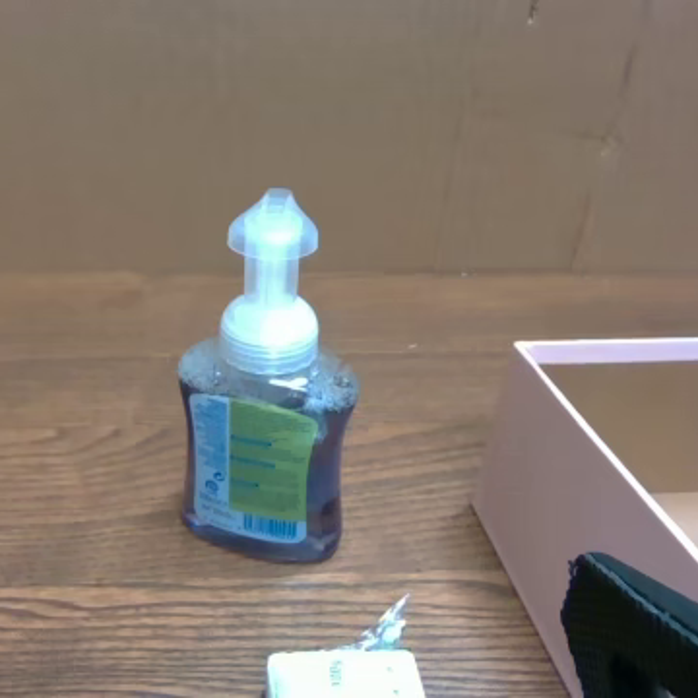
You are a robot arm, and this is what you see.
Query: What's the sideways correction so the jaws line up with the box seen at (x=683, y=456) (meters)? Roughly is fine.
Result: Right 0.23m
Query: If the gripper moves 0.3m in the direction it points, is it still short of the bottle, or not? True or false?
Result: False
Query: What forward distance along the tool axis separates the fingertips from the box (meters)? Roughly is fine.
Result: 0.21m
